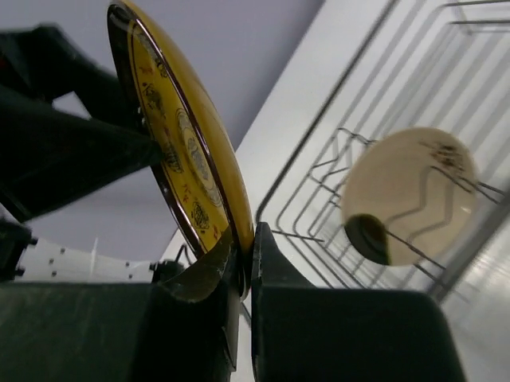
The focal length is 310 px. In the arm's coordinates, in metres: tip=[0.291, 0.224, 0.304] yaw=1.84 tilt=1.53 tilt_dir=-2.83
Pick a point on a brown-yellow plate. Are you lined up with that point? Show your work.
Brown-yellow plate: at (199, 178)
Where the gripper would land if lowered vertically: (470, 327)
Gap right in the picture ~ -0.024 m
Gap up in the picture ~ 0.036 m
Picture right, in the arm's axes = (cos(yaw), sin(yaw)) = (cos(1.84), sin(1.84)) = (-0.266, 0.964)
Picture up, in the arm's axes = (-sin(yaw), cos(yaw)) = (-0.964, -0.266)
Move = gap right * picture right + gap up * picture up = -0.024 * (-0.266, 0.964) + 0.036 * (-0.964, -0.266) = (-0.028, -0.033) m
Goal = tip + move = (0.291, 0.224) + (-0.028, -0.033) = (0.263, 0.191) m
Length of the move = sqrt((-0.028)**2 + (-0.033)**2) = 0.043 m
Lined up (within 0.02 m)? 0.043 >= 0.02, so no
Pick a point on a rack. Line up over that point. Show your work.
Rack: at (429, 65)
Where the gripper would land if lowered vertically: (470, 327)
Gap right in the picture ~ 0.076 m, ignoring height (the point only appears left of the landing spot because of the viewpoint)
Gap up in the picture ~ 0.343 m
Picture right, in the arm's axes = (cos(yaw), sin(yaw)) = (cos(1.84), sin(1.84)) = (-0.266, 0.964)
Picture up, in the arm's axes = (-sin(yaw), cos(yaw)) = (-0.964, -0.266)
Move = gap right * picture right + gap up * picture up = 0.076 * (-0.266, 0.964) + 0.343 * (-0.964, -0.266) = (-0.351, -0.018) m
Goal = tip + move = (0.291, 0.224) + (-0.351, -0.018) = (-0.060, 0.206) m
Length of the move = sqrt((-0.351)**2 + (-0.018)**2) = 0.351 m
Lined up before the move (within 0.02 m)? 0.351 >= 0.02, so no
